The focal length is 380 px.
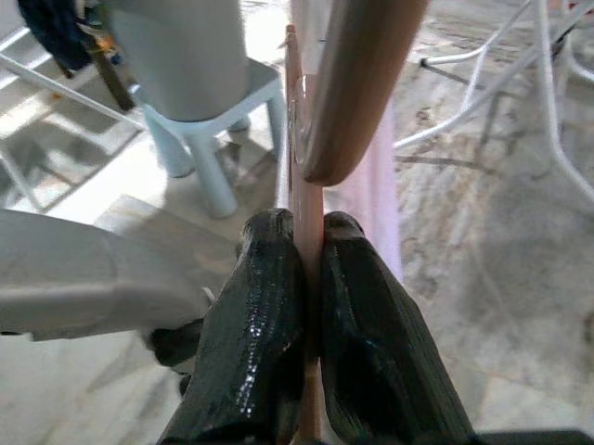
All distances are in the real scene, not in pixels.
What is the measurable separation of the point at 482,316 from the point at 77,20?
3.199 ft

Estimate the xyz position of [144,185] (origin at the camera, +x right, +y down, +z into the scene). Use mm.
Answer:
(-462, -97, 1131)

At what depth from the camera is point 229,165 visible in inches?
44.37

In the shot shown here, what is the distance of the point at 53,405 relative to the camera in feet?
2.66

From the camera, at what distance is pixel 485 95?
0.88 meters

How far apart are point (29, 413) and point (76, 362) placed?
0.421 feet

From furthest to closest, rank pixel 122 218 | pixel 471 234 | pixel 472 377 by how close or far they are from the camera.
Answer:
pixel 122 218
pixel 471 234
pixel 472 377

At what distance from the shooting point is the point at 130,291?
1.120ft

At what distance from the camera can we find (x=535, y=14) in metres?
0.71

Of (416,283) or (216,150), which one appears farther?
(216,150)

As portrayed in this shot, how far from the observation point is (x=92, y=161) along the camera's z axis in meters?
1.22

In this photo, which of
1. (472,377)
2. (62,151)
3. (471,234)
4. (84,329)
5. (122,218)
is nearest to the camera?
(84,329)

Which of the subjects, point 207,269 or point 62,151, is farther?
point 62,151

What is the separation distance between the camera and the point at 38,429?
2.602 ft

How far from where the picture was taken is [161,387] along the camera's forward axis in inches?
31.41

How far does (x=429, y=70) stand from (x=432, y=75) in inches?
1.12

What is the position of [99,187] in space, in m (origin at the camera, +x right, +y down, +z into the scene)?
(-0.608, -0.093, 1.150)

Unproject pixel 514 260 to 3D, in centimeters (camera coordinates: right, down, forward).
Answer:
(50.4, 10.0, 86.7)

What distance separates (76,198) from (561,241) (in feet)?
4.34

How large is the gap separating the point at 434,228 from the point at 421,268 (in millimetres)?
117

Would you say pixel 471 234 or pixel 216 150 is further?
pixel 216 150

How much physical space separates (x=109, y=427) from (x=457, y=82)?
4.430 feet

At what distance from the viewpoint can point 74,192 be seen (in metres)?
1.15
